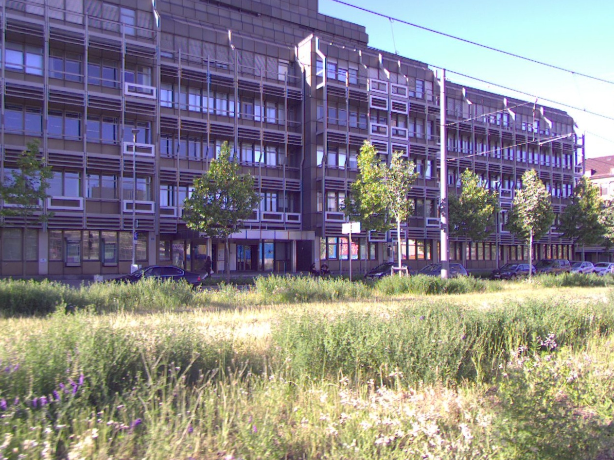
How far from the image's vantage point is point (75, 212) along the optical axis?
3105 centimetres

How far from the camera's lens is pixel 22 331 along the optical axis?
721 cm

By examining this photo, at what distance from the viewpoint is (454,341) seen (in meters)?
6.32

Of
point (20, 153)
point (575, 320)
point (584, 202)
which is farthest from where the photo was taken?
point (584, 202)

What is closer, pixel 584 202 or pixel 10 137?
pixel 10 137

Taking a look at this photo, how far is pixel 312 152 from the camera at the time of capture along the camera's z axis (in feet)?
143

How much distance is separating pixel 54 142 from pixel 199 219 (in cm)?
1205

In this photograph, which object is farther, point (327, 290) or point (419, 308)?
point (327, 290)

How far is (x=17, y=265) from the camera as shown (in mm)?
29739

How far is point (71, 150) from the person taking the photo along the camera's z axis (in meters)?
31.1

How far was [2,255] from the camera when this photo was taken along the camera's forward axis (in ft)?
96.6

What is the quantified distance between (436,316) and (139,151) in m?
31.1

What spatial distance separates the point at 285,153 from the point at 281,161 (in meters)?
1.97

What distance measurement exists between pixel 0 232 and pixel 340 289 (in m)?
24.9

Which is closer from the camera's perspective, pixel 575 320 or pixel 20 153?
pixel 575 320

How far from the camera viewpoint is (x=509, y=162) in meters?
61.8

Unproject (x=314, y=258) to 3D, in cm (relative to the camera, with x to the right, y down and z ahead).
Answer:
(61, 249, 4332)

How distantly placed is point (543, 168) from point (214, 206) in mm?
52574

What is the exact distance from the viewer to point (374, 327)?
587cm

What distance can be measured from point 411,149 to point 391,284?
31.9 m

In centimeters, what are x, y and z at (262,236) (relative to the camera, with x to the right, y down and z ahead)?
(-381, 54, 3996)

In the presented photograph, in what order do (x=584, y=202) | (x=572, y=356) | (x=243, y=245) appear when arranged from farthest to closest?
(x=584, y=202) > (x=243, y=245) > (x=572, y=356)

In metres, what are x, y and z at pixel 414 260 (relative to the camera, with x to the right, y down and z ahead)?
(10.89, 2.98, 50.29)
